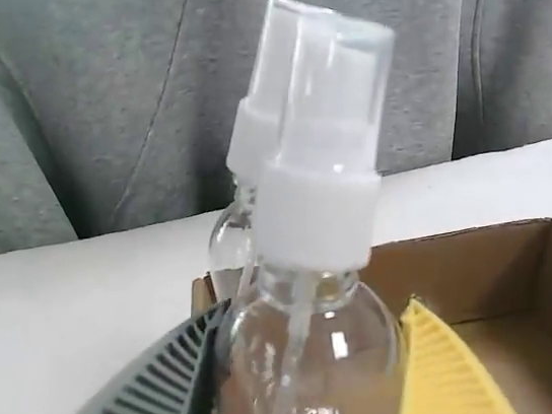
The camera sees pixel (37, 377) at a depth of 20.6 centimetres.
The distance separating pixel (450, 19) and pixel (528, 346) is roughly 23.9 centimetres.
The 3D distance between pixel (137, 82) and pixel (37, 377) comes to 18.8 centimetres.
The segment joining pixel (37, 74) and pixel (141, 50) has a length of 6.9 centimetres.
